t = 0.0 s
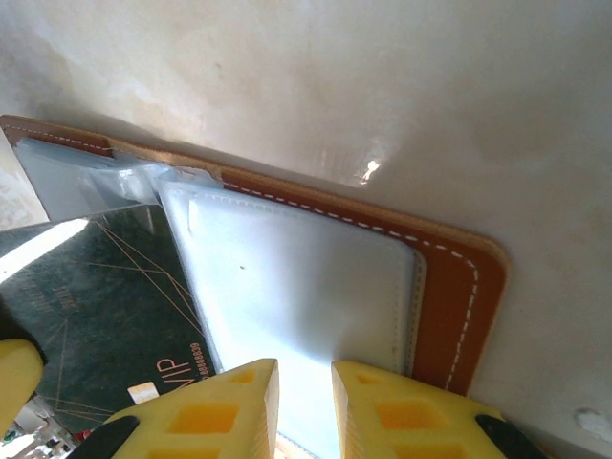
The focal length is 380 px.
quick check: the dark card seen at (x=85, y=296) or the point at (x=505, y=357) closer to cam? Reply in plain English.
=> Going with the point at (x=505, y=357).
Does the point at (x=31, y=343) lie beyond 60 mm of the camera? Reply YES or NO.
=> YES
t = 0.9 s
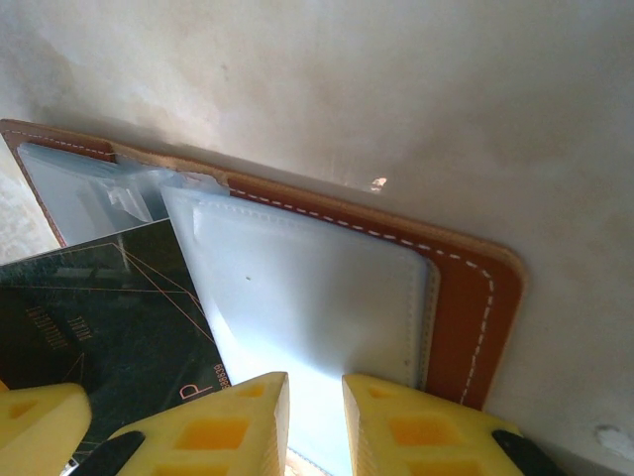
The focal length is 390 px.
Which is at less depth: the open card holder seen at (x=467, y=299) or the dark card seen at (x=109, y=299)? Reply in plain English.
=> the open card holder
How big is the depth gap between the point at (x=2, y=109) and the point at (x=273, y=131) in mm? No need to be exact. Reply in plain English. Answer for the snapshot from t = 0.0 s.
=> Around 72 mm, I think.
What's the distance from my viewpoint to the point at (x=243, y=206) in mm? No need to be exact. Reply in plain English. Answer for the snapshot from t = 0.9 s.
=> I'd estimate 76 mm.
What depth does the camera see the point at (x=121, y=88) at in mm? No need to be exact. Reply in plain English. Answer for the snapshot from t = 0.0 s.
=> It's about 91 mm away.
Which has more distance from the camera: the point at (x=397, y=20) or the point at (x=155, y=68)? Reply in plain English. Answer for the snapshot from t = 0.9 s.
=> The point at (x=155, y=68), it's more distant.
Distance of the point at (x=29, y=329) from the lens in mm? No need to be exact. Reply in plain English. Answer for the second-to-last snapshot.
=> I'd estimate 103 mm.
